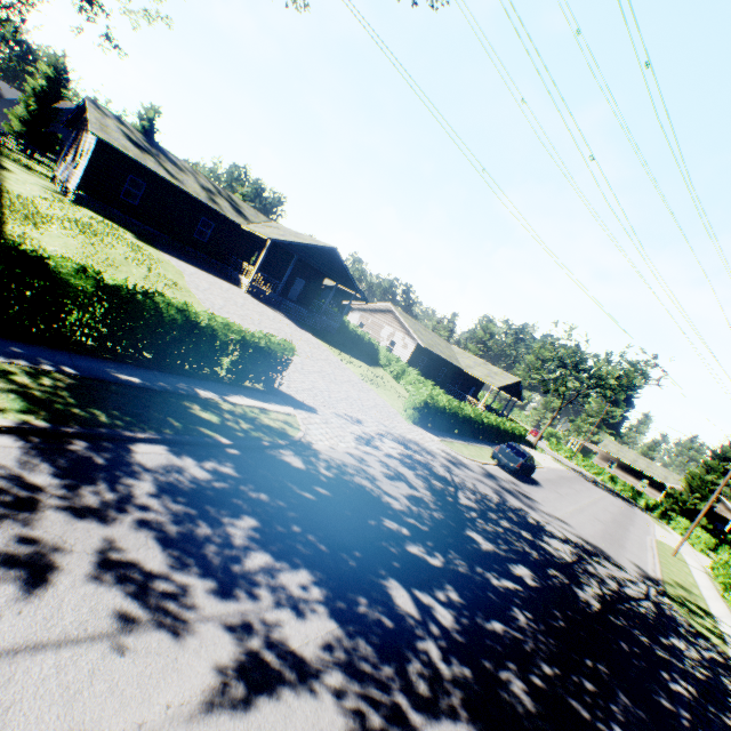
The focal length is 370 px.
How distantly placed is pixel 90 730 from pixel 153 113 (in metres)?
63.7

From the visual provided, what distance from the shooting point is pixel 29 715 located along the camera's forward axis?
111 inches

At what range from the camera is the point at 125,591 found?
13.3ft

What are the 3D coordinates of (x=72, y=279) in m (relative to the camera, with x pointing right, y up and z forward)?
(-6.29, 1.85, 7.85)

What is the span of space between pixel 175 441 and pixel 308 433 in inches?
182

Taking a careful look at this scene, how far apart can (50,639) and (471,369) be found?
4282 centimetres

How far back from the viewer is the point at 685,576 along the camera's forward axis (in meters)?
20.8

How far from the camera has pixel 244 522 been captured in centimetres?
611

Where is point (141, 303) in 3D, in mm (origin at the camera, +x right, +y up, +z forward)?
(-5589, 1550, 9102)

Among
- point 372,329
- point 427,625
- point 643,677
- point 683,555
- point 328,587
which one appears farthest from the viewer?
point 372,329

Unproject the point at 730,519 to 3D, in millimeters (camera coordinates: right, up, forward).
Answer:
(50234, -21147, 50312)

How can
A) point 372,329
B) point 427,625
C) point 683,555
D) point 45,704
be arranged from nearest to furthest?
point 45,704 < point 427,625 < point 683,555 < point 372,329

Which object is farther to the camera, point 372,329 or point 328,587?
point 372,329

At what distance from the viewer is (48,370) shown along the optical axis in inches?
278

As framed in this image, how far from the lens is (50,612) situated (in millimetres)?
3516

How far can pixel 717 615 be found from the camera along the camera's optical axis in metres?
16.4

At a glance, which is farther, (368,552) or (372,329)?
(372,329)

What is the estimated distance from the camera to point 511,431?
3422 cm

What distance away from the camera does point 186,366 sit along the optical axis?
10.5 meters

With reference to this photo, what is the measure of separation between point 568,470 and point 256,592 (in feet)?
160

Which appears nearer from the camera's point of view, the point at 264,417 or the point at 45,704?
the point at 45,704

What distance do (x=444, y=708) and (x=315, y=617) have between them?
2.02 meters

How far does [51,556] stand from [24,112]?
6063 centimetres
